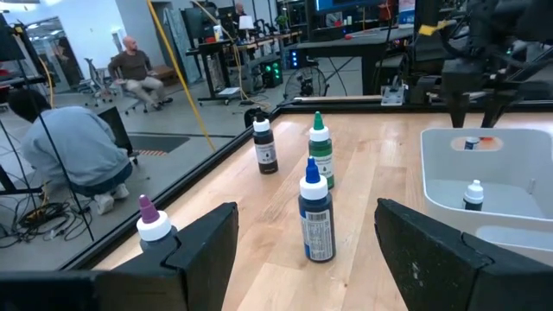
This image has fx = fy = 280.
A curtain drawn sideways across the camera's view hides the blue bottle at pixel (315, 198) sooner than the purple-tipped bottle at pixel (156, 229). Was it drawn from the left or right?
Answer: right
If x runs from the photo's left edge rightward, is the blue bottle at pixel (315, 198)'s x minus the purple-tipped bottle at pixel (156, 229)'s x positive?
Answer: yes
